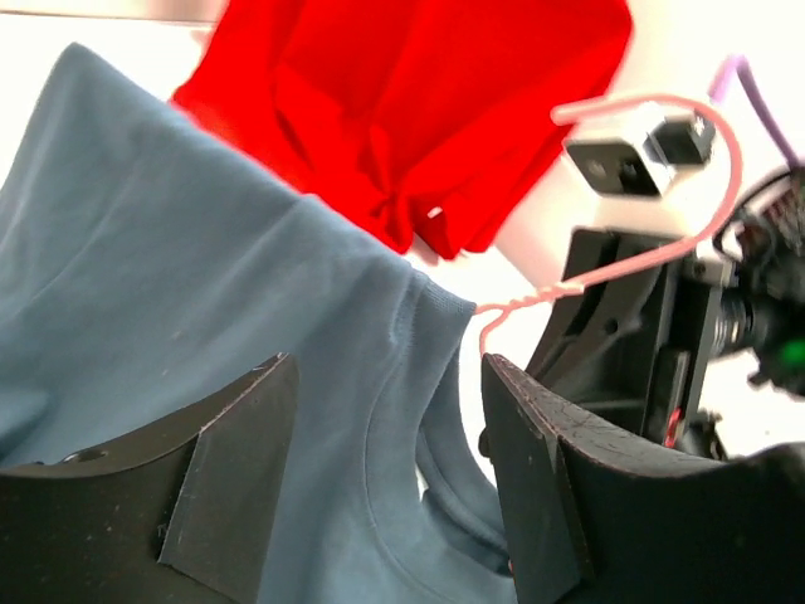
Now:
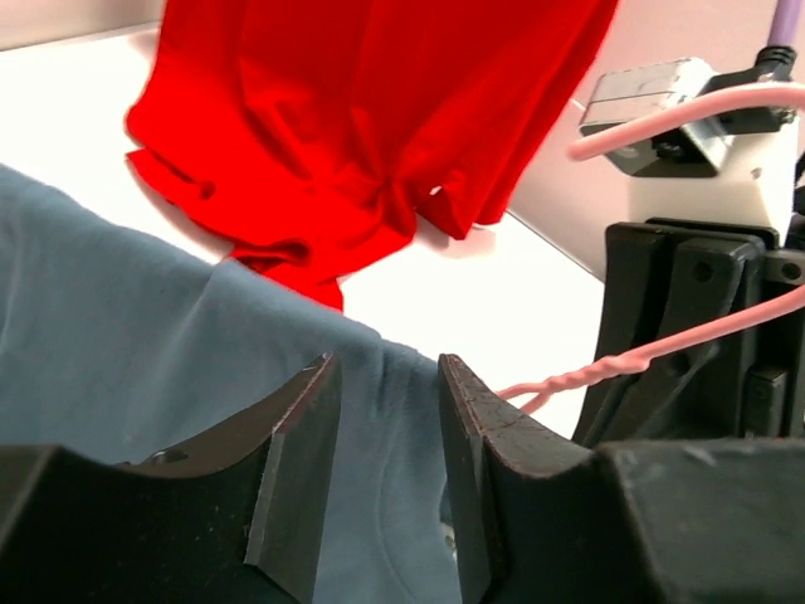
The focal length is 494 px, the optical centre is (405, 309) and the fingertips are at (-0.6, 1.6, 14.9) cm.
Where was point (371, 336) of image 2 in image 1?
[404, 265]
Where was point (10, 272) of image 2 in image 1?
[127, 173]
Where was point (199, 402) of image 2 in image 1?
[252, 304]
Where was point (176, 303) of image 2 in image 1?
[263, 219]
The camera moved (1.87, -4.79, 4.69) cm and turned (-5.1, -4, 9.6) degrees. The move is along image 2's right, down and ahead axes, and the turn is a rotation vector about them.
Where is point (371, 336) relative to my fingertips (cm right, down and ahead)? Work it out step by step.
Same point in image 1: (404, 265)
Lens distortion: small
With the camera's turn undone = (404, 265) rotated by (5.1, 4, -9.6) degrees = (427, 218)
Parallax in y = 218 - 336 = -118 px
Pixels from centre = 218 - 309 = -91 px
Depth = (focal length · move down - pixels from centre · move ahead) / parallax = (494 · (-4.79) - (-91) · 4.69) / (-118) = (-2366.26 - (-426.79)) / (-118) = -1939.47 / (-118) = 16.4 cm
Right of the camera = (x - centre x) · depth / focal length = (371 - 405) · 16.4 / 494 = -1.1 cm
Down from the camera = (y - centre y) · depth / focal length = (336 - 309) · 16.4 / 494 = 0.9 cm
From the fingertips = (right, down, depth) - fingertips = (-1.1, 0.9, 16.4) - (-0.6, 1.6, 14.9) = (-0.5, -0.7, 1.5) cm
Between the fingers? maybe
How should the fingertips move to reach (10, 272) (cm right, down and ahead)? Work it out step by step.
Same point in image 1: (127, 173)
Lens distortion: small
With the camera's turn undone = (127, 173) rotated by (5.1, 4, -9.6) degrees = (143, 176)
Parallax in x = 143 - 10 = 133 px
Pixels from centre = 143 - 405 = -262 px
Depth = (focal length · move right - pixels from centre · move ahead) / parallax = (494 · 1.87 - (-262) · 4.69) / 133 = (923.78 - (-1228.78)) / 133 = 2152.56 / 133 = 16.2 cm
Right of the camera ≈ -13.2 cm
Down from the camera ≈ -1.2 cm
From the fingertips = (right, down, depth) - fingertips = (-13.2, -1.2, 16.2) - (-0.6, 1.6, 14.9) = (-12.6, -2.8, 1.3) cm
Between the fingers? no
